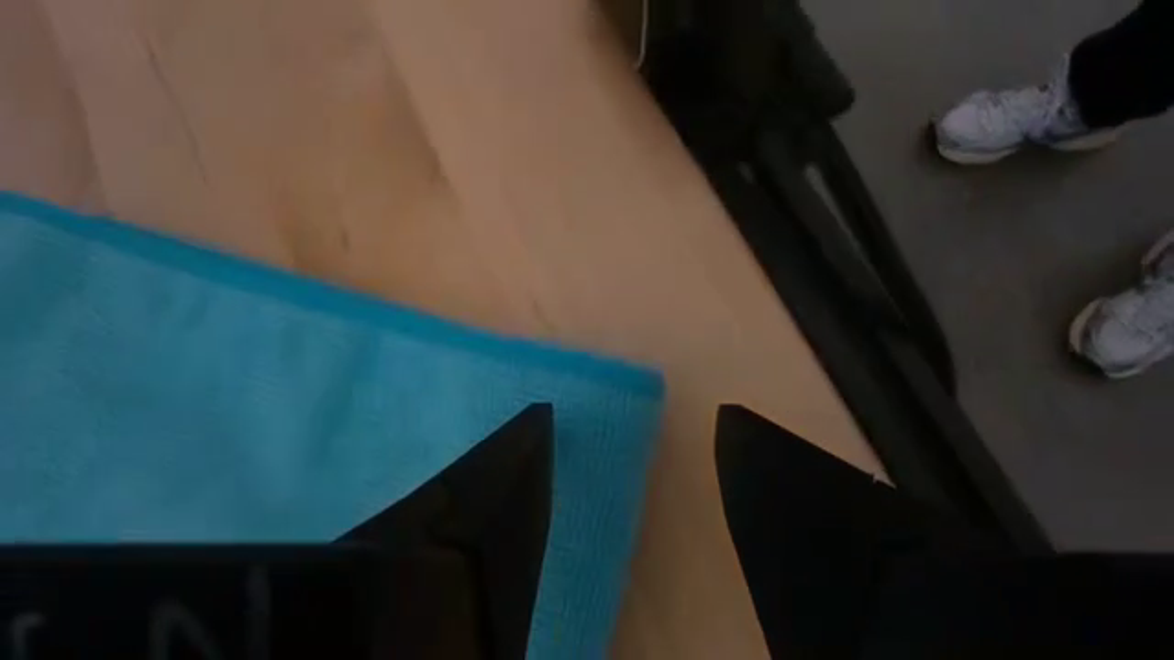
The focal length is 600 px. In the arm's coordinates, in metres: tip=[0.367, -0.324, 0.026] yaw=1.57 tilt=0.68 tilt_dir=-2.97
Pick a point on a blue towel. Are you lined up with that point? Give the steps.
Blue towel: at (239, 402)
Going straight down, the gripper lands at: (650, 449)
Gap right in the image ≈ -0.097 m
Gap up in the image ≈ 0.013 m
Image right, in the arm's axes = (cos(yaw), sin(yaw)) = (cos(1.57), sin(1.57)) = (0.001, 1.000)
Image up, in the arm's axes = (-sin(yaw), cos(yaw)) = (-1.000, 0.001)
Move = gap right × image right + gap up × image up = -0.097 × (0.001, 1.000) + 0.013 × (-1.000, 0.001) = (-0.013, -0.097) m
Goal = tip + move = (0.367, -0.324) + (-0.013, -0.097) = (0.354, -0.421) m
Length of the move = √((-0.013)² + (-0.097)²) = 0.098 m
Lined up (within 0.02 m)? 0.098 ≥ 0.02, so no
